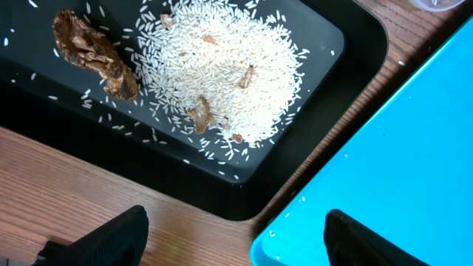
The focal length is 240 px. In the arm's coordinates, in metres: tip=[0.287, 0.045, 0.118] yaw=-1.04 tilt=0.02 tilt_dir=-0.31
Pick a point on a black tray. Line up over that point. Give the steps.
Black tray: pixel (53, 121)
Going straight down, the gripper lands at: (234, 112)
Error right in the image ≈ -0.146 m
Error up in the image ≈ -0.004 m
Image right, in the arm's axes = (cos(yaw), sin(yaw)) = (cos(-1.04), sin(-1.04)) = (0.506, -0.862)
Image up, in the arm's axes = (-sin(yaw), cos(yaw)) = (0.862, 0.506)
Move = error right * image right + error up * image up = -0.146 * (0.506, -0.862) + (-0.004) * (0.862, 0.506) = (-0.077, 0.124) m
Goal = tip + move = (0.287, 0.045) + (-0.077, 0.124) = (0.210, 0.169) m
Length of the move = sqrt((-0.077)^2 + 0.124^2) = 0.146 m
Lined up to begin with (within 0.02 m)? 0.146 >= 0.02, so no
